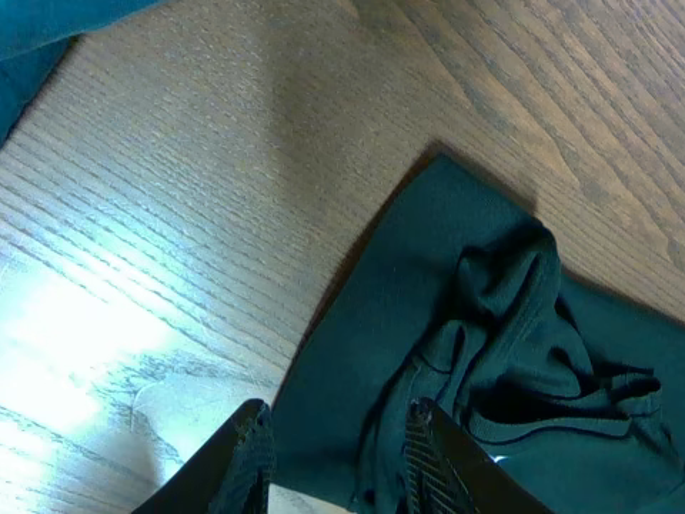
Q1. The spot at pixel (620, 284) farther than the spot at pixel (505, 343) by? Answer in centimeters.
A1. 6.2 cm

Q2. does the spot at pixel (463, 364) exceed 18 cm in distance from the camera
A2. yes

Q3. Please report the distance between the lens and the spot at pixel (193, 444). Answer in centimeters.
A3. 24.8 cm

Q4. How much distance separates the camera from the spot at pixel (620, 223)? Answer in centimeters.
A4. 28.2 cm

